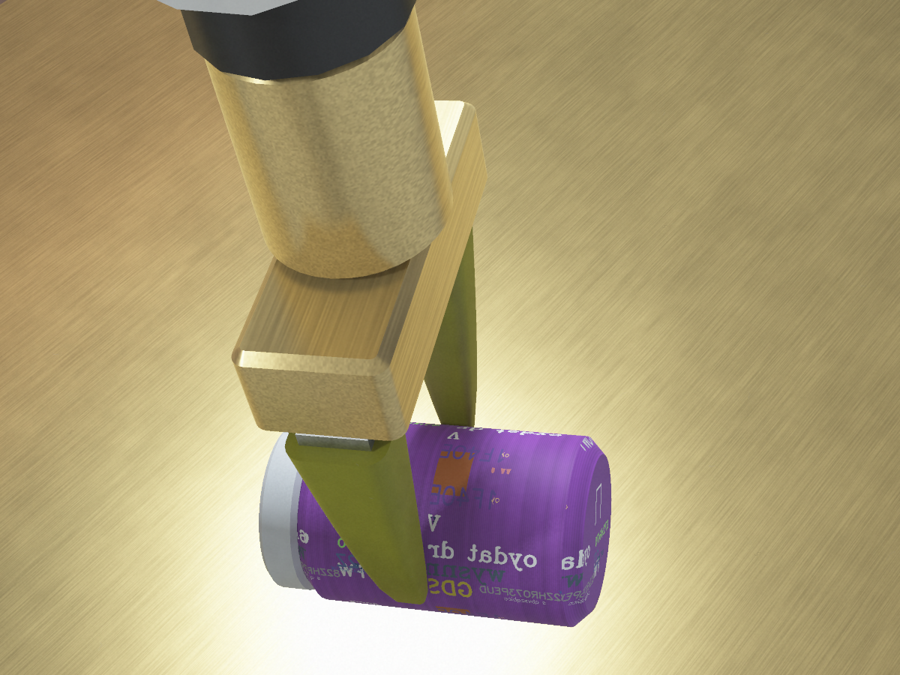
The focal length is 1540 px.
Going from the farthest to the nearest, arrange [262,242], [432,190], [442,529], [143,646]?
[262,242] > [143,646] > [442,529] > [432,190]

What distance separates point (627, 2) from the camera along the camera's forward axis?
99.8 centimetres

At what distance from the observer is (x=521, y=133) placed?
36.13 inches

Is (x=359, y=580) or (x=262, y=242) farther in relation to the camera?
(x=262, y=242)

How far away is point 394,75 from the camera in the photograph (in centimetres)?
40.7

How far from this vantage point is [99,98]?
0.937 m

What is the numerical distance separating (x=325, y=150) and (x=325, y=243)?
3.4 cm

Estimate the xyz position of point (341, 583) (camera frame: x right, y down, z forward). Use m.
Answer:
(-0.039, 0.089, 0.560)

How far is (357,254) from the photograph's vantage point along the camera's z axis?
0.439 metres

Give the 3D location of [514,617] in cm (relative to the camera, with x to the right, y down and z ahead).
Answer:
(2.3, 10.0, 55.3)

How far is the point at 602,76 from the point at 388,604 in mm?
477

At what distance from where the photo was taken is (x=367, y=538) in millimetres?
494

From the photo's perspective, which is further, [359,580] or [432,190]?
[359,580]

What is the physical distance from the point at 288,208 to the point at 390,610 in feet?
1.058

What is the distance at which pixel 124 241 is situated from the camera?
2.822 feet

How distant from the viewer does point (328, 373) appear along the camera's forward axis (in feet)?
1.409

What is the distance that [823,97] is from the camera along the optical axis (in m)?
0.939

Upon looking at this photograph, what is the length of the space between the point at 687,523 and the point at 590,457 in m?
0.207

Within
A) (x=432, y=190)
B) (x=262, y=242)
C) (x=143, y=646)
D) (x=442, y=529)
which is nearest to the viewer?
(x=432, y=190)

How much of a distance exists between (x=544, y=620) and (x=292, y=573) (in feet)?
0.310

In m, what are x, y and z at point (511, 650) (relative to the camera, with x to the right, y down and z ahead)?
(0.028, 0.141, 0.696)

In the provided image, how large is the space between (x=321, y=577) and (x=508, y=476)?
0.263 feet

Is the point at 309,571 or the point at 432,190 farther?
the point at 309,571
